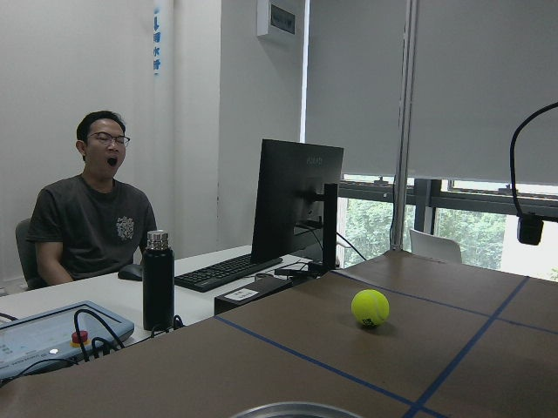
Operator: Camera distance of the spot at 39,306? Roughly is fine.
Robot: It's roughly 41 in from the lens.
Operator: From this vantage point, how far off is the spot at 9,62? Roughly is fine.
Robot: Depth: 81 in.
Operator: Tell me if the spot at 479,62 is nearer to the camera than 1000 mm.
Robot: no
